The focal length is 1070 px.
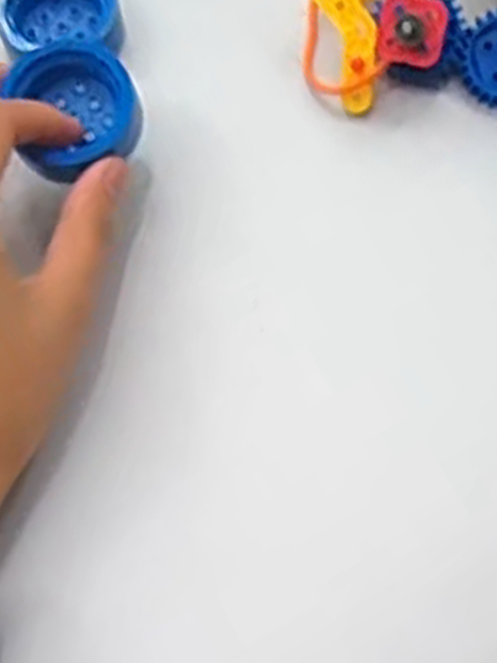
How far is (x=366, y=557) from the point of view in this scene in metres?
0.384

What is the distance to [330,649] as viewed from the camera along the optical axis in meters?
0.376

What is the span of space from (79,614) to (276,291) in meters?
0.136

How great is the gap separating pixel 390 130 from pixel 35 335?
16.7 cm

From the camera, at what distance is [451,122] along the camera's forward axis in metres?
0.424

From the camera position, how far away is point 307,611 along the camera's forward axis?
0.380 meters

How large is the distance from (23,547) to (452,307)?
180 millimetres

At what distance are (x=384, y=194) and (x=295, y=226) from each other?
3.8cm

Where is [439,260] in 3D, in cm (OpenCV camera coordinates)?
(7.5, -2.8, 41.3)

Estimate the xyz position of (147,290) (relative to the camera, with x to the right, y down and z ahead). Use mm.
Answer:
(-37, -16, 400)

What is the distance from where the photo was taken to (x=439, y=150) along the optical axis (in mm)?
422

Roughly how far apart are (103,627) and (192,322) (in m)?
0.112

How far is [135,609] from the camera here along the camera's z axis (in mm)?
373

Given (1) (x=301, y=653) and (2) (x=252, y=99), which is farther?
(2) (x=252, y=99)

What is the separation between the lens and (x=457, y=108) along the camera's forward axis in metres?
0.425

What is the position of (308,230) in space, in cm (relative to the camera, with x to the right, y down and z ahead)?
(2.4, -3.9, 41.4)

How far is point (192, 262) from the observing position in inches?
15.94

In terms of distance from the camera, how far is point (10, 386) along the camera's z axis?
347mm
